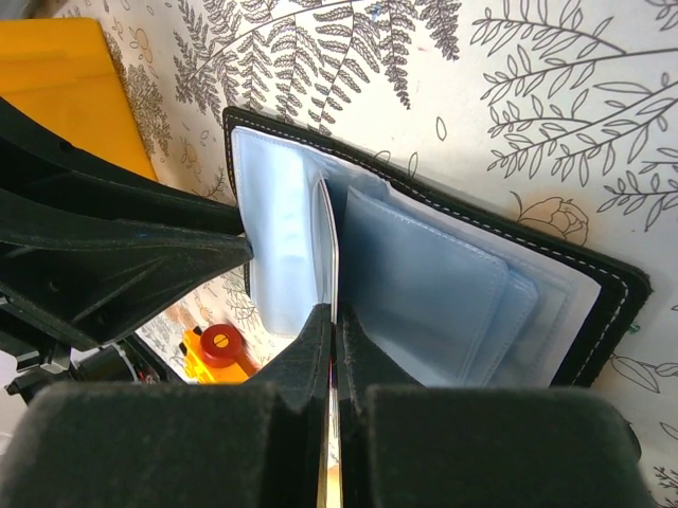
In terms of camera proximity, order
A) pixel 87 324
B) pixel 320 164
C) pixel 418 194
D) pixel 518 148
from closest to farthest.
pixel 518 148 < pixel 418 194 < pixel 320 164 < pixel 87 324

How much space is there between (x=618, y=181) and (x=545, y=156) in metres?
0.017

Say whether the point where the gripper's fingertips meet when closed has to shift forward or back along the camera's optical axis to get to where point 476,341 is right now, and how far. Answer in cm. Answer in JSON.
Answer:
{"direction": "back", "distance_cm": 1.9}

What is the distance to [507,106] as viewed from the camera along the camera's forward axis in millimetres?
101

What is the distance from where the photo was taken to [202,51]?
0.582 feet

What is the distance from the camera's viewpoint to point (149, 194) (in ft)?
0.585

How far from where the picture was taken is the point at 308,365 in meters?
0.089

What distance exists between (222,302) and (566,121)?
0.233 meters

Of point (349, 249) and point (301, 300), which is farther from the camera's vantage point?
point (301, 300)

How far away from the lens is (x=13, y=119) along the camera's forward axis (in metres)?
0.154

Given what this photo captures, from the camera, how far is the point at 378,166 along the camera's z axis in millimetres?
136

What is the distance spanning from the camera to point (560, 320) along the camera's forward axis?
11.1cm

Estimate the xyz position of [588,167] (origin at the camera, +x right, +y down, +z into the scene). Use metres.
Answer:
(0.057, -0.021, 0.094)

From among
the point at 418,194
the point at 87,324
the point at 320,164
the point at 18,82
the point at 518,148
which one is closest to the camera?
the point at 518,148

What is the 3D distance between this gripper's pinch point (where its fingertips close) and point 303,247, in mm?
41

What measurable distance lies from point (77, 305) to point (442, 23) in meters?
0.168

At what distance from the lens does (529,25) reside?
0.297ft

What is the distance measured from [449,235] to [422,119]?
35mm

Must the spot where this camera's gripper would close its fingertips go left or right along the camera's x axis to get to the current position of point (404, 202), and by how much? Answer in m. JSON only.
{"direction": "right", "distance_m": 0.022}

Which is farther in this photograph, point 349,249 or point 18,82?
point 18,82

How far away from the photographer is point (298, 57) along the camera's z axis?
141 mm

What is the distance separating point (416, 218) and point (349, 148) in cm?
3.4

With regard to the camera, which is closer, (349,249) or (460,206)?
(460,206)

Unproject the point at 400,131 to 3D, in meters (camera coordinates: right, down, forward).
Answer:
(0.018, -0.038, 0.125)

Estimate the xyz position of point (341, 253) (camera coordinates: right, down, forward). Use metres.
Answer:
(0.001, -0.002, 0.160)

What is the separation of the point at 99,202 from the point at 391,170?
12.3cm

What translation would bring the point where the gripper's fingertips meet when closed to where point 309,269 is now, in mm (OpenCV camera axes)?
(-12, -15, 34)
